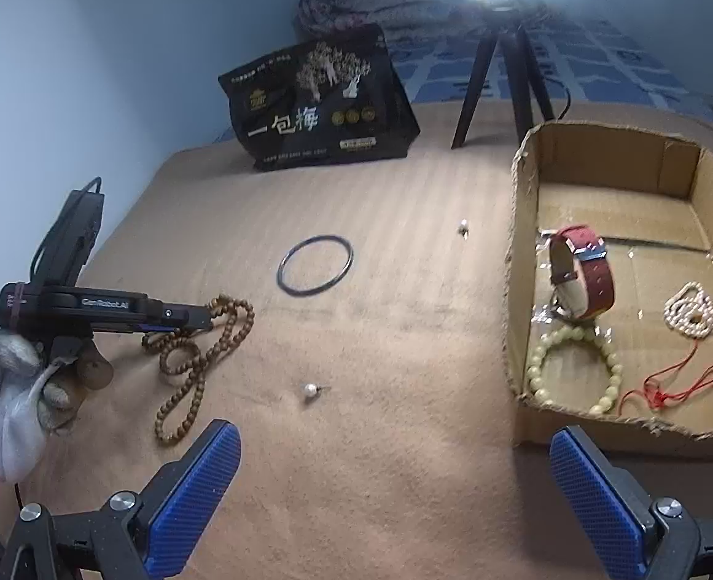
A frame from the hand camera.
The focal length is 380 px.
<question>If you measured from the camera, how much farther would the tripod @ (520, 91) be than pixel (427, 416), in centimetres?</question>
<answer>8.6 centimeters.</answer>
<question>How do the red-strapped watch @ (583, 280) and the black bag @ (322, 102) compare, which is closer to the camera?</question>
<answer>The red-strapped watch.</answer>
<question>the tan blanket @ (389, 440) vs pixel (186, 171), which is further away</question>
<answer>Pixel (186, 171).</answer>
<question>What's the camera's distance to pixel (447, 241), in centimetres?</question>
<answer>30.4 centimeters.</answer>
